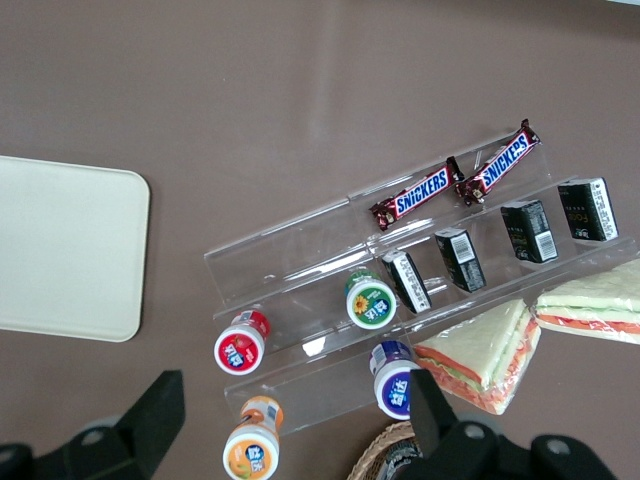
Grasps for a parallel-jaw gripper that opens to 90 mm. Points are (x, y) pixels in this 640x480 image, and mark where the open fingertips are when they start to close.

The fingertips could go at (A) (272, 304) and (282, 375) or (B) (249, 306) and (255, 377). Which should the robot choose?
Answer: B

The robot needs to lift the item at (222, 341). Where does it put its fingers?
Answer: [[216, 327], [270, 358]]

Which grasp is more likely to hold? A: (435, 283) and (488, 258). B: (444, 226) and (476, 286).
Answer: A

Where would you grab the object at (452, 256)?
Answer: [[431, 268], [483, 249]]

